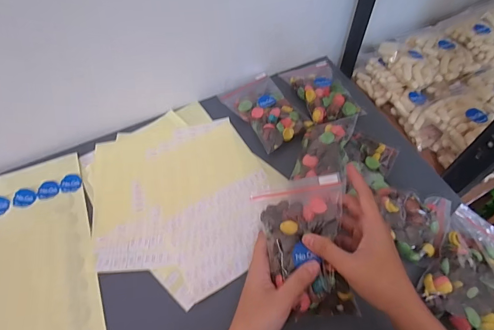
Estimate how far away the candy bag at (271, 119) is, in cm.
52.3
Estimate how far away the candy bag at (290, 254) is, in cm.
32.8
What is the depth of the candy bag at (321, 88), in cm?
55.1
